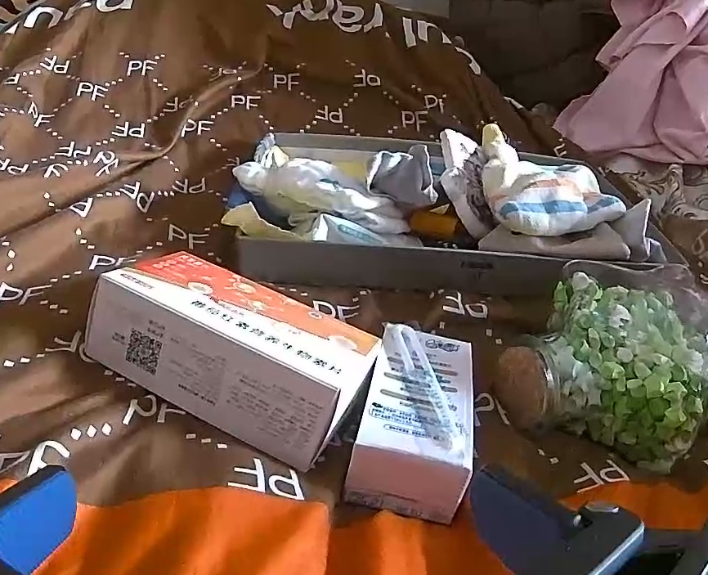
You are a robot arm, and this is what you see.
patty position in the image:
no patty in view
white-and-orange carton (x, y):
column 225, row 355
distance the spot at column 136, row 343 to the spot at column 495, row 298:
25.6 cm
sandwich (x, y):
no sandwich visible
smaller white box pixel:
column 417, row 424
grey tray (x, y):
column 398, row 262
the spot at column 263, row 500 camera range:
21.9 cm
